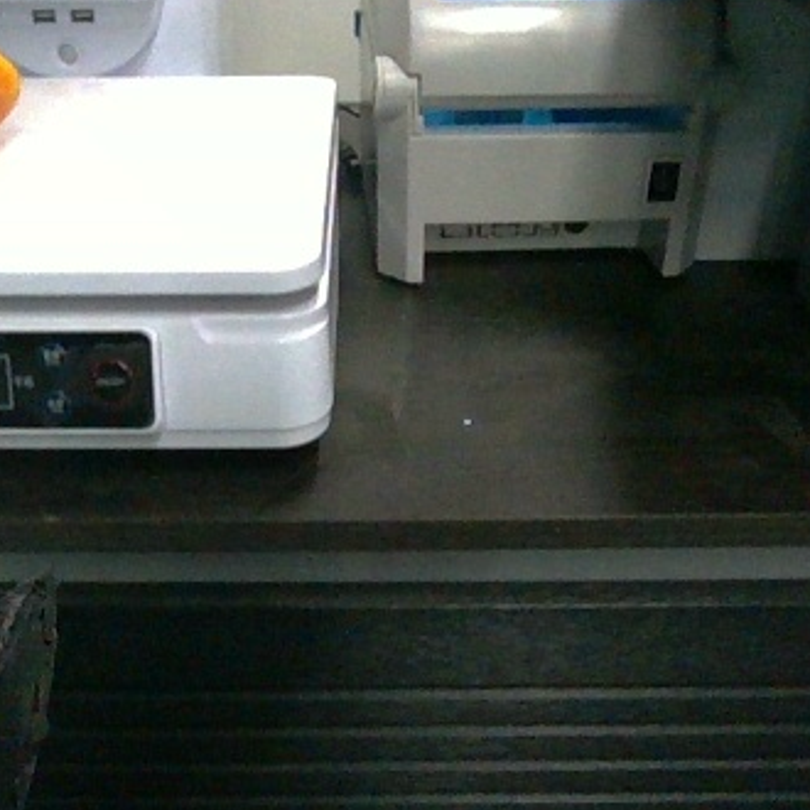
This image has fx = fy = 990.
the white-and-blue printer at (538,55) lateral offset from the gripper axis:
right: 7.3 cm
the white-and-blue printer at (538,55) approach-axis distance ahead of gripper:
42.0 cm
